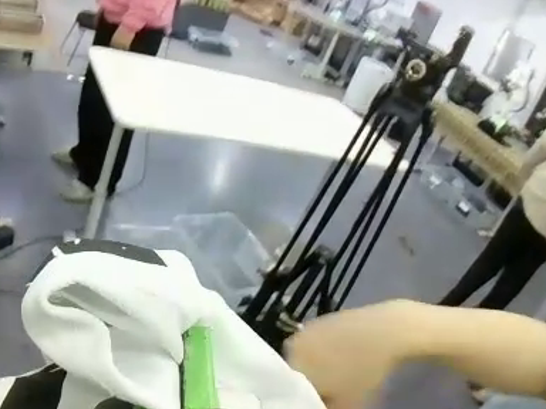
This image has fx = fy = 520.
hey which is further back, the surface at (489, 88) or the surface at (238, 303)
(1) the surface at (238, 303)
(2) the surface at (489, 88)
2
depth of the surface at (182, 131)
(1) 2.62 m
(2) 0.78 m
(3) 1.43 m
3
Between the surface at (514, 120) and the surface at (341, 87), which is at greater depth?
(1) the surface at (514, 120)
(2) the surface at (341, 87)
2
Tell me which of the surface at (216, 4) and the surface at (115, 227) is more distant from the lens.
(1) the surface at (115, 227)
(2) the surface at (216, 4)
2
